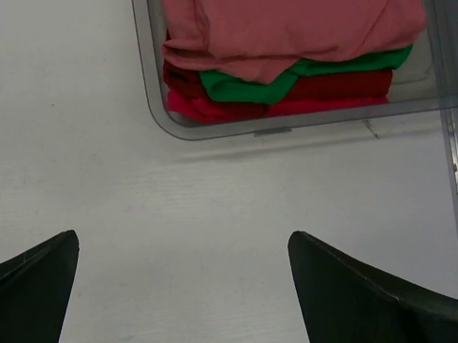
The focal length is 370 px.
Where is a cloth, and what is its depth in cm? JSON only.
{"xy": [244, 22], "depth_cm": 32.8}
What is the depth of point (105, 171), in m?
0.413
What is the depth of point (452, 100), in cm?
35.0
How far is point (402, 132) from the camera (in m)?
0.439
